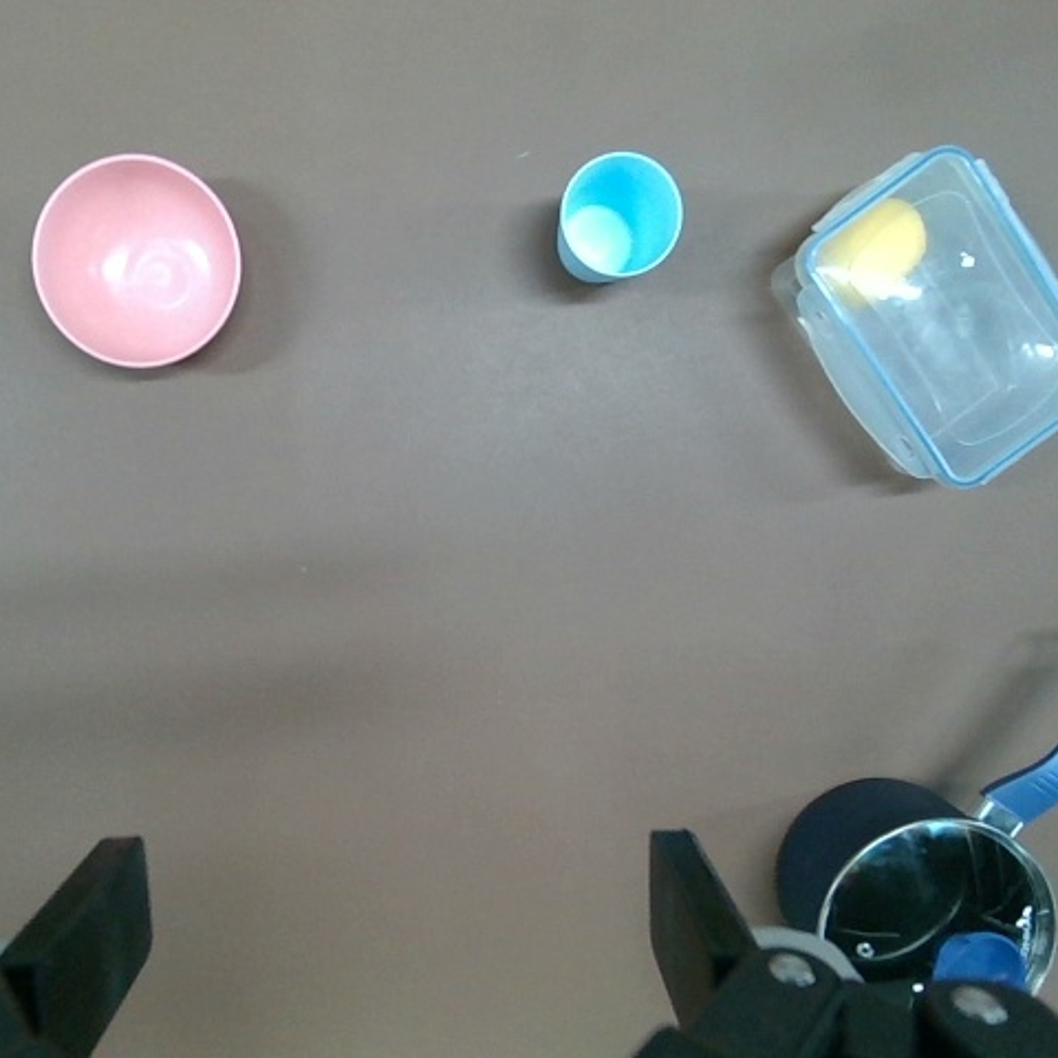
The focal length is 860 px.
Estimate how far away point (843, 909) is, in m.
0.611
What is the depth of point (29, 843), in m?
0.648
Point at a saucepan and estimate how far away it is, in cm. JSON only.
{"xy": [929, 893], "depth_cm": 62.6}
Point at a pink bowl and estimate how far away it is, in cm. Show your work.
Position in the image: (135, 256)
Endpoints: (136, 155), (136, 366)
Apparent span = 366 − 155 = 211 px
Physical span ≈ 13.7 cm
Depth = focal length × physical span ÷ apparent span = 860 × 13.7 ÷ 211 = 55.8 cm
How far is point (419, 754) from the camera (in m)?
0.649
